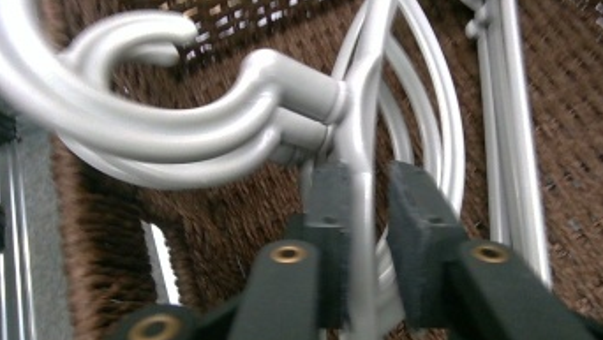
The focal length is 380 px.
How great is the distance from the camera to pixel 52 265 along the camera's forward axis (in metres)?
0.971

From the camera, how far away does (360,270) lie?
0.084m

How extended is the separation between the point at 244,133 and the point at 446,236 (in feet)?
0.168

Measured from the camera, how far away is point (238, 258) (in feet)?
0.676

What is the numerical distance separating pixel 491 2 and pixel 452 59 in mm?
37

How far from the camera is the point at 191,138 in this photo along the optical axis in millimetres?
90

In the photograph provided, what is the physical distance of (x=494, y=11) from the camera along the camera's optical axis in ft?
0.678

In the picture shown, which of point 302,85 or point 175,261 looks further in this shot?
point 175,261

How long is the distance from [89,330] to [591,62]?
26.2 centimetres

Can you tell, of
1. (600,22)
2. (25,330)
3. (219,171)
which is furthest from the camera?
(25,330)

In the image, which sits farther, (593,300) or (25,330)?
(25,330)

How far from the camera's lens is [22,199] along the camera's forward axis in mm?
1078

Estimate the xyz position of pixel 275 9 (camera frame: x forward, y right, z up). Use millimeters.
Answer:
(259, -17, 108)

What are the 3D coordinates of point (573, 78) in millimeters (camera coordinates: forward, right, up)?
(205, 154, 52)

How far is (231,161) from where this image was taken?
0.305ft

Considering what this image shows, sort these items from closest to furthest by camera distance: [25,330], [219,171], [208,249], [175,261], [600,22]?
[219,171], [175,261], [208,249], [600,22], [25,330]

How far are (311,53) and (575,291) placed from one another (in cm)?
19.9

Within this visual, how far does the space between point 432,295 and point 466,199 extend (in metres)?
0.135

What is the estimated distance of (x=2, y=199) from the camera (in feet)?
3.574

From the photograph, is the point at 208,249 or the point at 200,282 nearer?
the point at 200,282

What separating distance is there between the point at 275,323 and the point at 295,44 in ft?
0.759

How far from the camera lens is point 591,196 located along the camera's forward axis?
17.9 cm

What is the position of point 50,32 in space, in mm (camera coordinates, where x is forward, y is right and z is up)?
(136, -85, 47)
